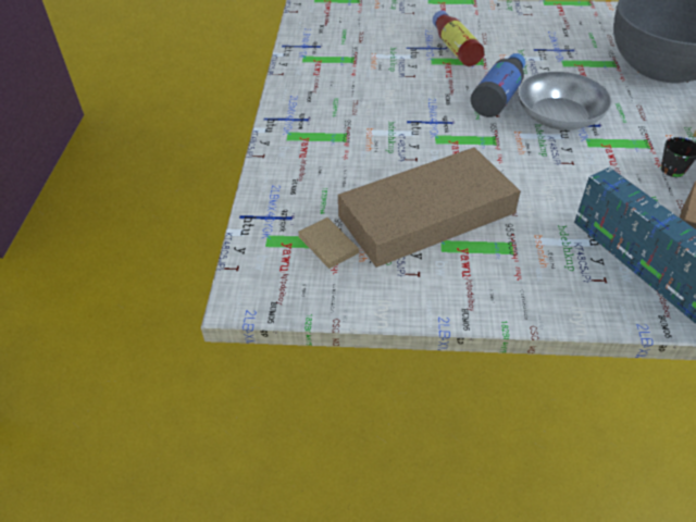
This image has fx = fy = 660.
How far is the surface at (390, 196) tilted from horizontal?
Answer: 0 deg
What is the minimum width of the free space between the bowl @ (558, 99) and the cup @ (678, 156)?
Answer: 10 cm
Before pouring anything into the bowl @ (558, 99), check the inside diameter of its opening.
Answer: 13 cm
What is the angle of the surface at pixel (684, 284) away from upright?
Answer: 0 deg
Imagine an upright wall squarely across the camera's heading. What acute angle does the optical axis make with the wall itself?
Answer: 43 deg
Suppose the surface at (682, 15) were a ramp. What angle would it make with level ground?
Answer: 68 deg
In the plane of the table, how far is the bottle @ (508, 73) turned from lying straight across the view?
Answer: 60 deg
